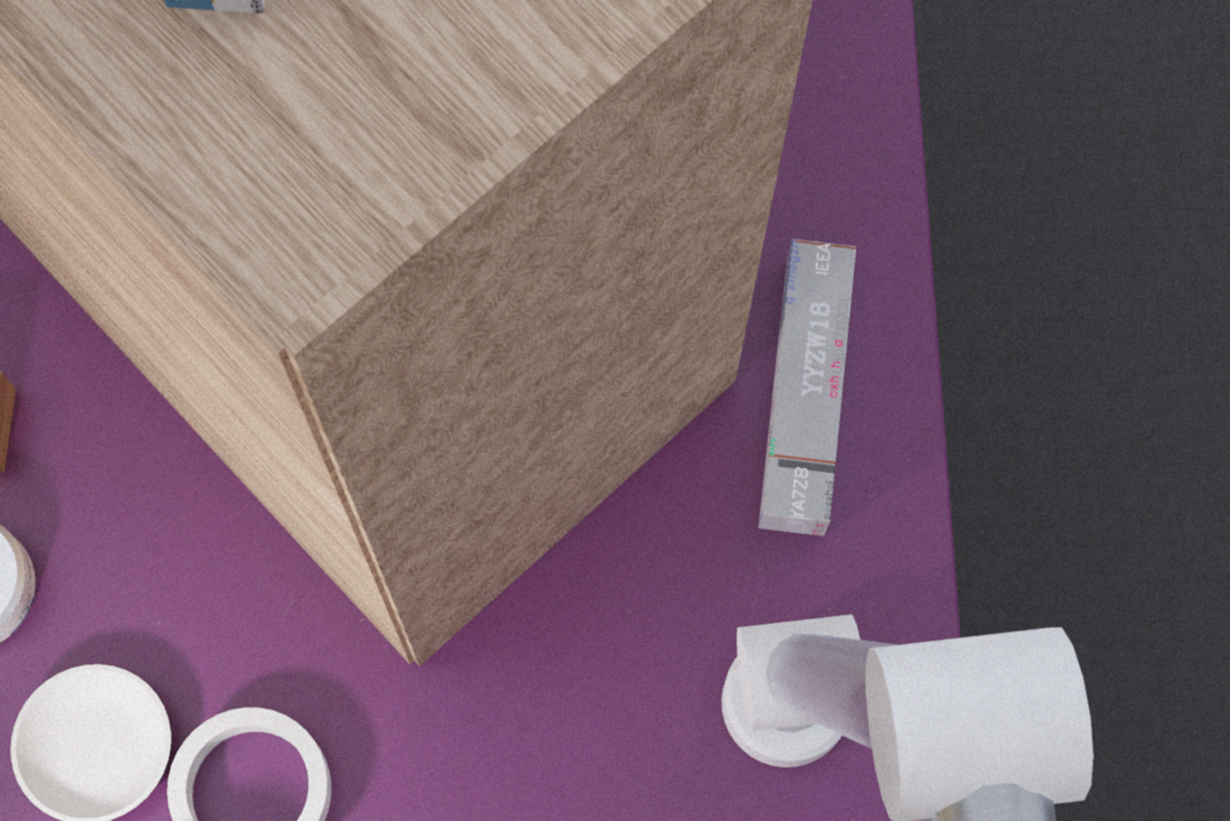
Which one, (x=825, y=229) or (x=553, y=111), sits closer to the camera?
(x=553, y=111)

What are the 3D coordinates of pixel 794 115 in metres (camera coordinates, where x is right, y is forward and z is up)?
(0.124, 1.505, 0.204)

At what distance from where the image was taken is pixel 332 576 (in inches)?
54.24

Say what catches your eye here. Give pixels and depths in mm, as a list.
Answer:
- box (807, 388): 1406 mm

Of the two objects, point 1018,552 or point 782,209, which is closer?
point 782,209

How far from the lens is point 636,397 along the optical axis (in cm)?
126.8

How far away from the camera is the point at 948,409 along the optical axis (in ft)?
7.592

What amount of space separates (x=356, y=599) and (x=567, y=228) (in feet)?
1.625

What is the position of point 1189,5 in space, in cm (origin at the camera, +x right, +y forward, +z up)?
(64.9, 246.0, 45.8)

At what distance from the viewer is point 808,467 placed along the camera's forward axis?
139.0 cm

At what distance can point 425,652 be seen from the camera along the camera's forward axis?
1368 mm

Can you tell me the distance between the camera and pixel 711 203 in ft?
3.508

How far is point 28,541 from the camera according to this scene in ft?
4.624

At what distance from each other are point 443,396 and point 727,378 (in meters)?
0.467

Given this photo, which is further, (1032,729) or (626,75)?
(626,75)

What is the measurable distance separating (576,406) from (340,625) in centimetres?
30.3

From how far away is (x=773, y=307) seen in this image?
146.3 centimetres

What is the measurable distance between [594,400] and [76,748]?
0.427 m
